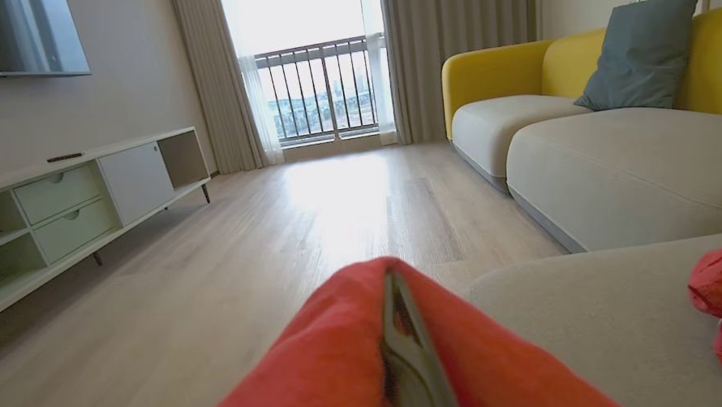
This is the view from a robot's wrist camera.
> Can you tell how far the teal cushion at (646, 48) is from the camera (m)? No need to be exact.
1.42 metres from the camera.
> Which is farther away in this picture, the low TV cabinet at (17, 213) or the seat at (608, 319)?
The low TV cabinet, I'd say.
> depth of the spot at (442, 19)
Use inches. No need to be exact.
Roughly 136 inches.
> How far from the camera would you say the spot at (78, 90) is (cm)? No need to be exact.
Depth: 219 centimetres.
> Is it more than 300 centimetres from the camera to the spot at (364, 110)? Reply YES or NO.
YES.
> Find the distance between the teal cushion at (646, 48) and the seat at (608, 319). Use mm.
My estimate is 1469 millimetres.
